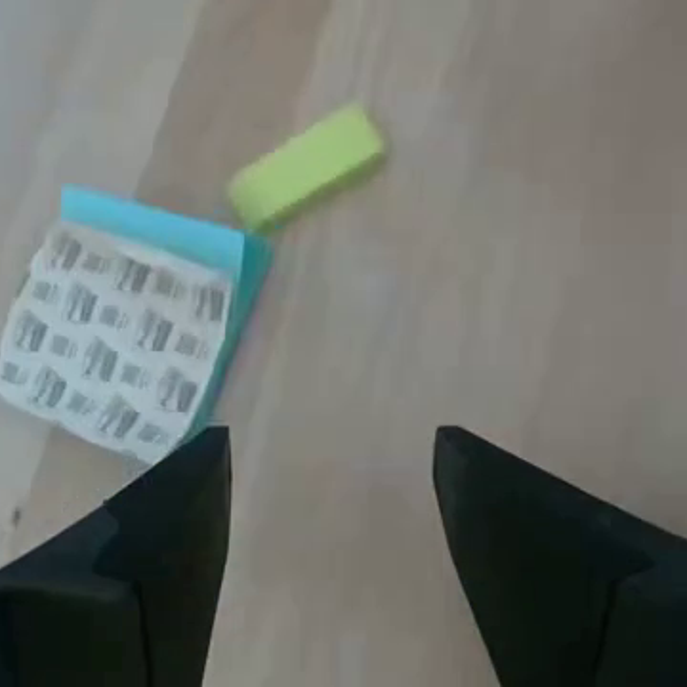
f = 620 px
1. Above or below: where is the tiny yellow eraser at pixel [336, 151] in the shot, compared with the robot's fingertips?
above
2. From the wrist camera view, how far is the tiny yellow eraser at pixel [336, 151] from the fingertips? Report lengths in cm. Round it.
11
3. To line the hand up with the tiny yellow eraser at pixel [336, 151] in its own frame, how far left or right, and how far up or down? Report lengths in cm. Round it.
right by 1; up by 5
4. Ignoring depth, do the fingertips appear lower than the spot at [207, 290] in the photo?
yes
